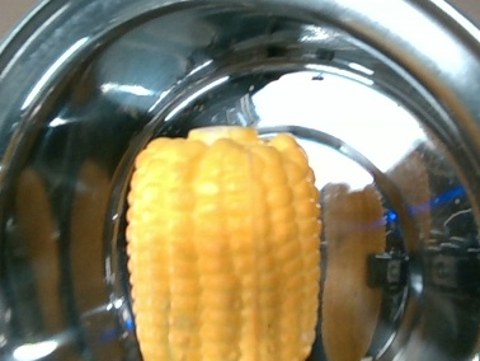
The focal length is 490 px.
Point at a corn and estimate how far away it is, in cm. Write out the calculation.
Location: (226, 281)
Edges: (132, 299), (319, 299)
Size in the image = 319 - 132 = 187 px
Actual size ≈ 4.8 cm
Depth = focal length * actual size / size in the image = 490 * 4.8 / 187 = 12.6 cm
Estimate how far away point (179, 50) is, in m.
0.178
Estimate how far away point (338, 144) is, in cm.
22.5
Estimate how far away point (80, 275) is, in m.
0.211
